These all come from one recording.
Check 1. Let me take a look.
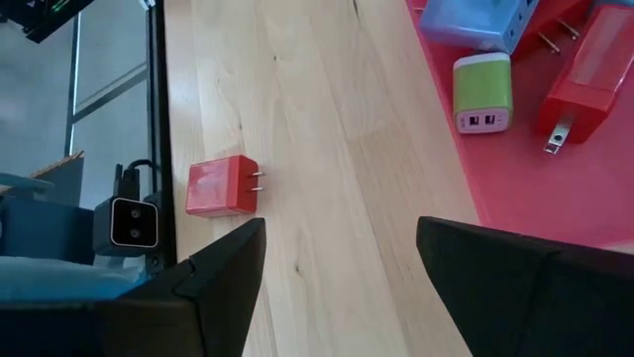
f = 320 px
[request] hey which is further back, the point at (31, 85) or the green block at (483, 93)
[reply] The point at (31, 85).
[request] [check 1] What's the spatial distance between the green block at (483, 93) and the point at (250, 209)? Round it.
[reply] ~7 inches.
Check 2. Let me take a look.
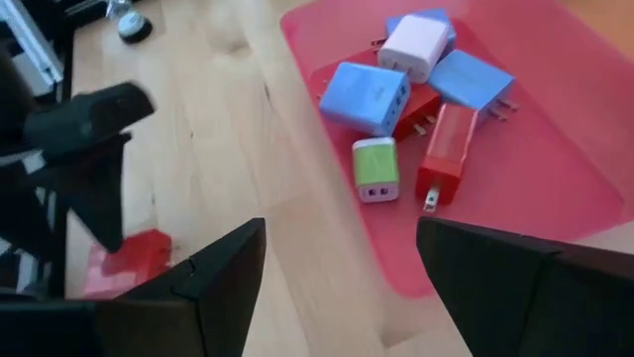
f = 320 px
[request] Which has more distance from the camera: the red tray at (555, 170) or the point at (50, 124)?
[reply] The red tray at (555, 170).
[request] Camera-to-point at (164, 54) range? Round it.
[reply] ~16 inches.
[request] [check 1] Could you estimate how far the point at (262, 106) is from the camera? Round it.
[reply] ~12 inches.
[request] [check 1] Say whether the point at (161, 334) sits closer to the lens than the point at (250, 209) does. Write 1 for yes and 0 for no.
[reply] 1
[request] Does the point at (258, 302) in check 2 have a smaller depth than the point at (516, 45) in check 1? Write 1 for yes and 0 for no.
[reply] 0
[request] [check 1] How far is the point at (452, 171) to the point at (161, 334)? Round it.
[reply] ~8 inches.
